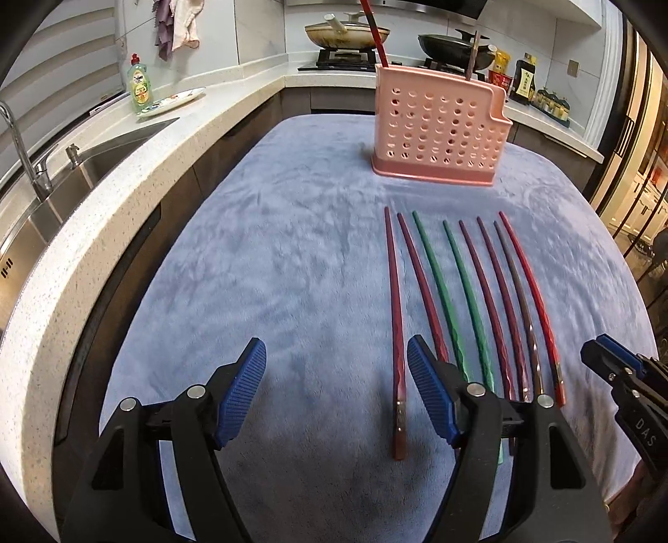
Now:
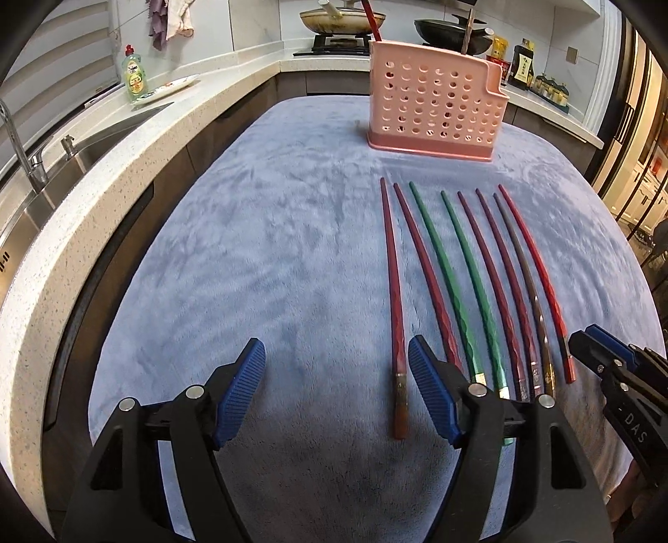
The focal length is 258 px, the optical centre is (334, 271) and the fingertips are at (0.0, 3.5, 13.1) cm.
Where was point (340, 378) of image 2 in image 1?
[346, 405]
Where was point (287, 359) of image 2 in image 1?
[296, 387]
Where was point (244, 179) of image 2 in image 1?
[251, 204]
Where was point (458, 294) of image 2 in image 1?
[456, 326]
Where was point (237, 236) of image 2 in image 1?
[246, 265]
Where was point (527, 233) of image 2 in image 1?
[526, 262]
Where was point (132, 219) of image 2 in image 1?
[140, 241]
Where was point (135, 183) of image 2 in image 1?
[142, 206]
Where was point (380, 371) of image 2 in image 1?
[382, 400]
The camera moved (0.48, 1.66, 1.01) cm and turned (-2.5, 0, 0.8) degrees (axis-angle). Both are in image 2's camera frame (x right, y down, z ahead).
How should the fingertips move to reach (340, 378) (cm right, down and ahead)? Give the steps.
Same point in image 1: (346, 405)
Lens distortion: too large to triangulate
Estimated depth: about 14.3 cm
Right of the camera: about 0.4 cm
Down from the camera: about 6.4 cm
From the fingertips = (right, down, depth) - fingertips = (0.4, 6.4, 14.3) - (0.0, 3.5, 13.1) = (0.4, 2.9, 1.2) cm
If I closed now, would that point be between the fingertips? no
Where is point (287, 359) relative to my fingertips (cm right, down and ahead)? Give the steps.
Same point in image 1: (296, 387)
Lens distortion: too large to triangulate
Estimated depth: about 15.0 cm
Right of the camera: about -2.9 cm
Down from the camera: about 5.4 cm
From the fingertips = (right, down, depth) - fingertips = (-2.9, 5.4, 15.0) - (0.0, 3.5, 13.1) = (-2.9, 1.9, 1.9) cm
If I closed now, would that point be between the fingertips? no
